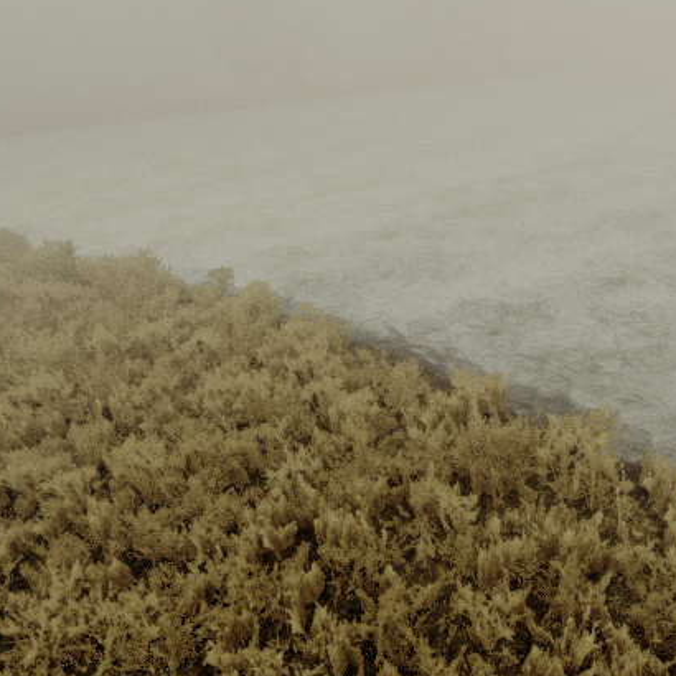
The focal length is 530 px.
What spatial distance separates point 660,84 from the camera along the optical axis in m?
31.5

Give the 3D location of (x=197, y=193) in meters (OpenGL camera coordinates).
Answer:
(-4.85, 5.11, -19.06)

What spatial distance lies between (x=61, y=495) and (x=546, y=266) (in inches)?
300

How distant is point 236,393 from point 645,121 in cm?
2251

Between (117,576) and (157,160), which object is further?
(157,160)

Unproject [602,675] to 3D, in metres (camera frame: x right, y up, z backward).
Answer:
(1.54, -1.95, -2.99)

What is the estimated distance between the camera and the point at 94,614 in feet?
13.6

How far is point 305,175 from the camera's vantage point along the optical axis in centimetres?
1948

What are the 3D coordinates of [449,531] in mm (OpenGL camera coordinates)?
(910, -1549, -4251)

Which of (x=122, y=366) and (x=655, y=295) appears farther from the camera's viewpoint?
(x=655, y=295)

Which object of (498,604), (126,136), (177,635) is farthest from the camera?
(126,136)

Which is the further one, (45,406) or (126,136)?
(126,136)

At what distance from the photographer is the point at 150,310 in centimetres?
843

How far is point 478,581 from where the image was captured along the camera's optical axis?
12.4ft

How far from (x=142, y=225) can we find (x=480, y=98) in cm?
2858

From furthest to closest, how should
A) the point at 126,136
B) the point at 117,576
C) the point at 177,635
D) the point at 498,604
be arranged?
the point at 126,136 → the point at 117,576 → the point at 177,635 → the point at 498,604

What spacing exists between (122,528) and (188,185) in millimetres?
18331

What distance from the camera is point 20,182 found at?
2605 centimetres

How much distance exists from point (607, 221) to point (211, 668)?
1031cm

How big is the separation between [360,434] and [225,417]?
171cm

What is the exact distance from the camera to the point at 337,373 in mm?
6089

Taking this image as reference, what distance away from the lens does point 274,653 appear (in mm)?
3631
